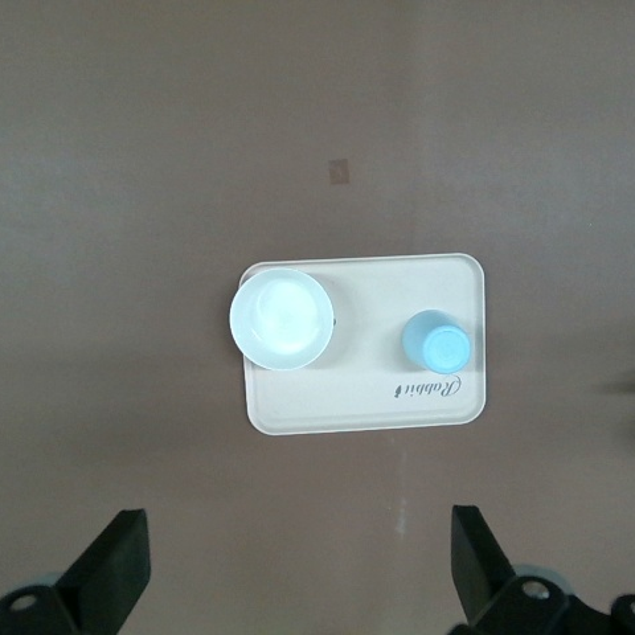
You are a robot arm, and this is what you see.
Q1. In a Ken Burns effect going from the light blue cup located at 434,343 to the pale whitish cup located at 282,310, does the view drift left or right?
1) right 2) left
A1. 2

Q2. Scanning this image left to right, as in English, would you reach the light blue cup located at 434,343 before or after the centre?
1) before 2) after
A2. 2

